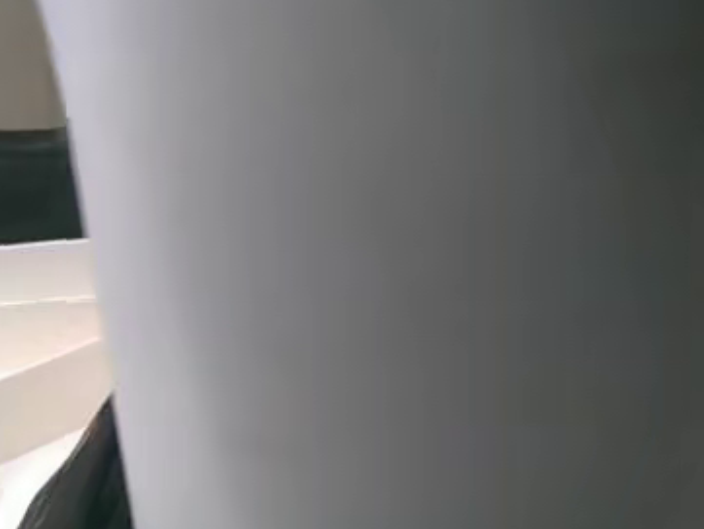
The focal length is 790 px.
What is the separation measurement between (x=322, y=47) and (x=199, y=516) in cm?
3.5

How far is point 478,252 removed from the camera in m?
0.05

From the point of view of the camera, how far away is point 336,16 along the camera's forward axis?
0.140 feet

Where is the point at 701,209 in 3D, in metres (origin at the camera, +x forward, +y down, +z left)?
(0.046, -0.003, -0.020)

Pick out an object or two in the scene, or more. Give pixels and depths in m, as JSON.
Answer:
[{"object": "held leg", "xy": [472, 291], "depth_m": 0.047}]

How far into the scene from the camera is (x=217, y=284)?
0.05 metres

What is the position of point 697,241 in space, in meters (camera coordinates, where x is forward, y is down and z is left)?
(0.046, -0.001, -0.020)

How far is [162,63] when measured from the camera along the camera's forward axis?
0.156 ft

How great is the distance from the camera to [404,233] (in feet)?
0.15

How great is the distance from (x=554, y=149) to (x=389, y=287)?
12mm

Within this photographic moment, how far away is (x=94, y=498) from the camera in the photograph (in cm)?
6.6

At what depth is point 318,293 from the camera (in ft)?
0.16

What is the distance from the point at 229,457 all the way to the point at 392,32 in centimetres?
3.1

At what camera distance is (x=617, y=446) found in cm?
5.1
